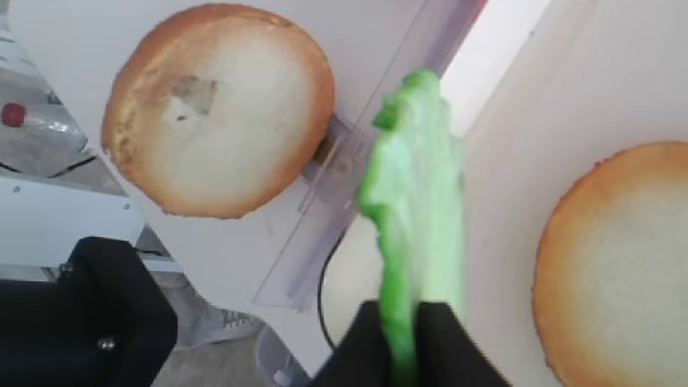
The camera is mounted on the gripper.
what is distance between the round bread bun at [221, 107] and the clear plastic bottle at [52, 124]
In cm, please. 77.0
